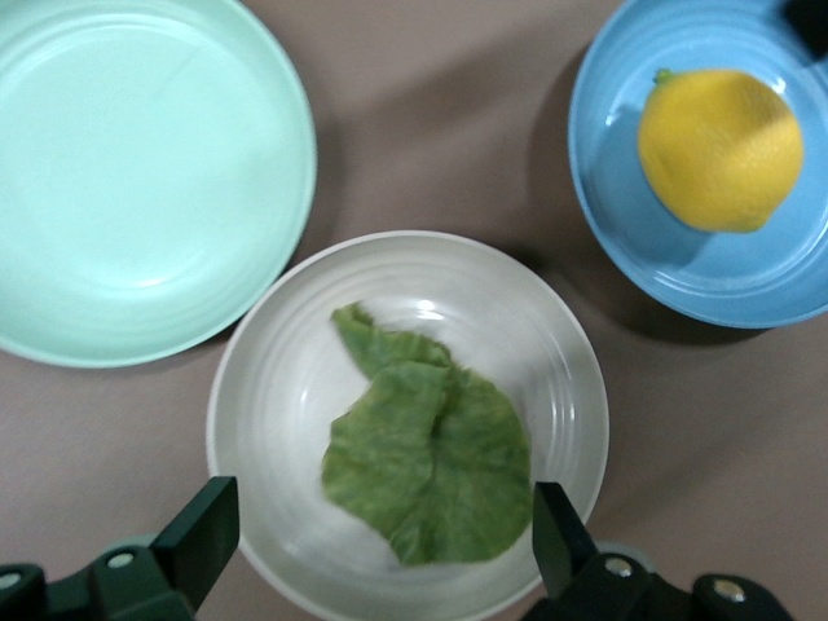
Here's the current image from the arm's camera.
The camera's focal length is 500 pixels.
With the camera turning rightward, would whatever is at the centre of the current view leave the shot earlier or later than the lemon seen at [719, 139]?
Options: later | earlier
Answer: earlier
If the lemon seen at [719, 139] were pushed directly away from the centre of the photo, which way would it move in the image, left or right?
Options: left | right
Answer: right
